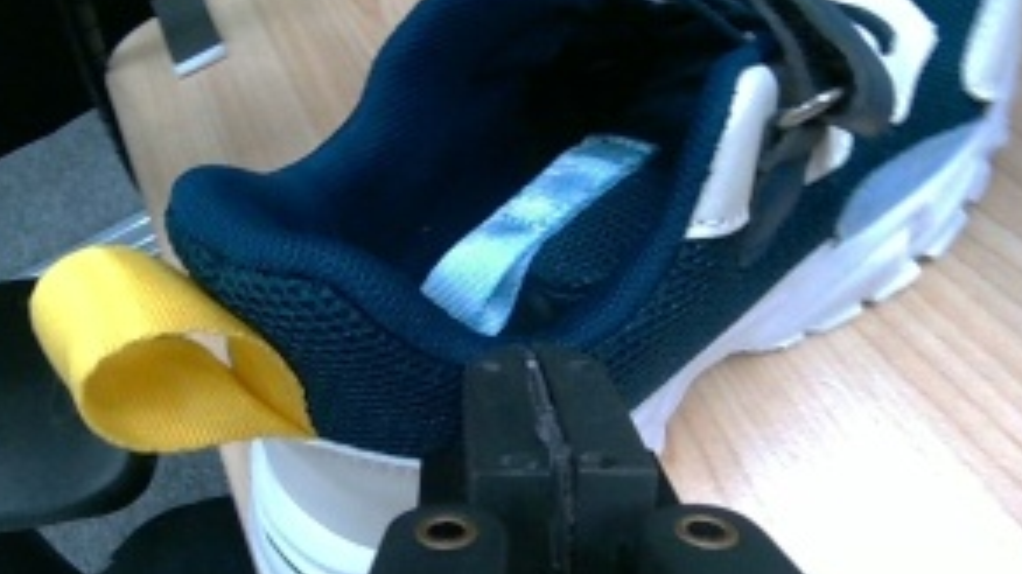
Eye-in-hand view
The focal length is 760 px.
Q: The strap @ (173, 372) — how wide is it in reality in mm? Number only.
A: 21
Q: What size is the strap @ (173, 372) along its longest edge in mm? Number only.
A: 33
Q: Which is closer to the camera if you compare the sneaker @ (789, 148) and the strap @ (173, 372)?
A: strap
